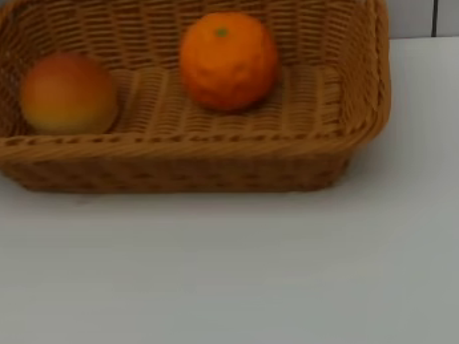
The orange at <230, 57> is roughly 69 millimetres across.
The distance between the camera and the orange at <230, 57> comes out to 560 millimetres.
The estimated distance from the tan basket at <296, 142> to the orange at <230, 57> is 108 millimetres.
